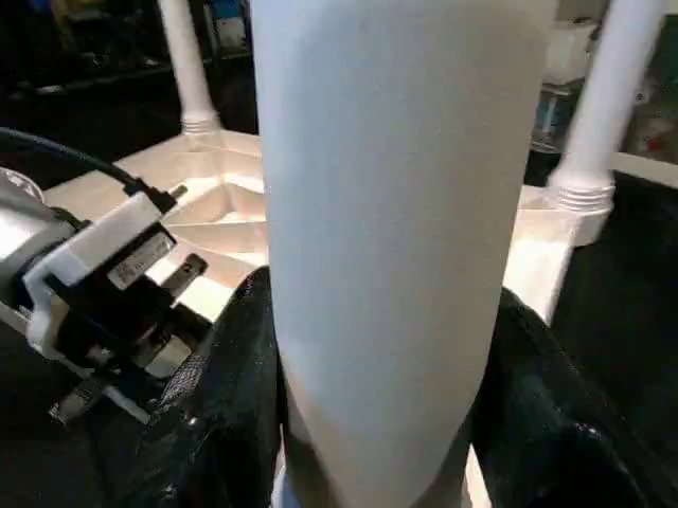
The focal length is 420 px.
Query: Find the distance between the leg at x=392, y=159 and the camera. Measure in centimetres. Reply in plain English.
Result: Relative to the camera, the leg at x=392, y=159 sits at a depth of 4.8 centimeters.
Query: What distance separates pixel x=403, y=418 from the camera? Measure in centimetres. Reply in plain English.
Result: Pixel x=403, y=418 appears at a camera distance of 6.4 centimeters.
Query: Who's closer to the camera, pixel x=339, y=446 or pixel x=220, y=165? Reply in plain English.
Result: Of pixel x=339, y=446 and pixel x=220, y=165, nearest the camera position is pixel x=339, y=446.
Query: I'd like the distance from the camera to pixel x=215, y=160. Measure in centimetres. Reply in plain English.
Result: The camera is separated from pixel x=215, y=160 by 55.8 centimeters.
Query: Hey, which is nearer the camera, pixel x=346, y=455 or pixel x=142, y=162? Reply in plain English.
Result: Out of pixel x=346, y=455 and pixel x=142, y=162, closest to the camera is pixel x=346, y=455.
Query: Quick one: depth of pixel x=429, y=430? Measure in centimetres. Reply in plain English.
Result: Pixel x=429, y=430 has a depth from the camera of 6.7 centimeters.
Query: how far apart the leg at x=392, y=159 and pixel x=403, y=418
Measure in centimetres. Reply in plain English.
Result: Between the leg at x=392, y=159 and pixel x=403, y=418, the distance is 4.0 centimeters.
